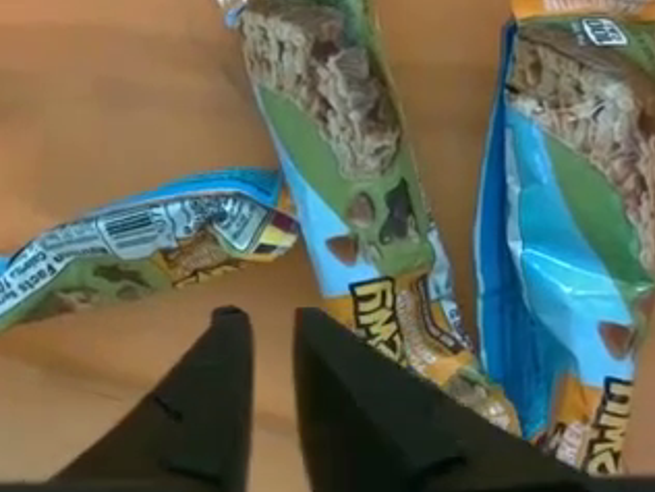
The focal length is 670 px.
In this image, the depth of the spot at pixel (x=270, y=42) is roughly 6.2 inches.
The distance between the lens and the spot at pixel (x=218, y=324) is 3.7 inches.
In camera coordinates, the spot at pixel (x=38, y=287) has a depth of 6.7 inches.
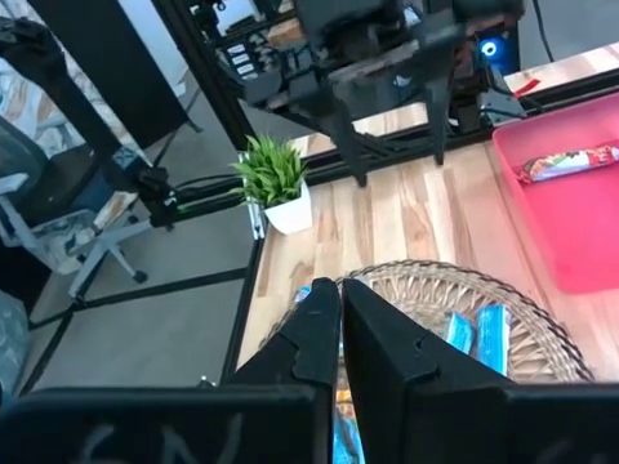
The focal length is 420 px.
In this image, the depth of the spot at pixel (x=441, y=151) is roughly 11.1 inches.
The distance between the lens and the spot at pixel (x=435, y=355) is 2.7 inches.
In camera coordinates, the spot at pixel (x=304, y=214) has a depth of 26.3 inches.
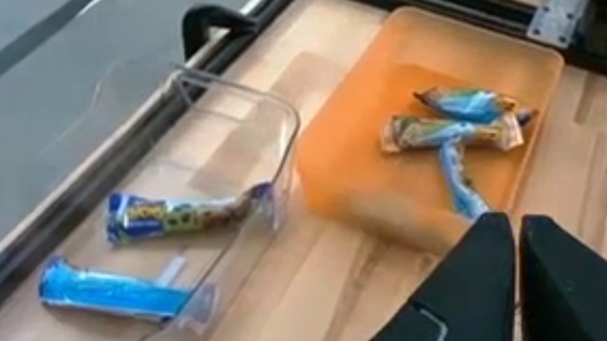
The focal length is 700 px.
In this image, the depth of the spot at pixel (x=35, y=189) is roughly 24.8 inches.
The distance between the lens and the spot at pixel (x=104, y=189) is 25.1 inches.
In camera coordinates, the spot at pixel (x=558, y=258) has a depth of 3.3 inches.
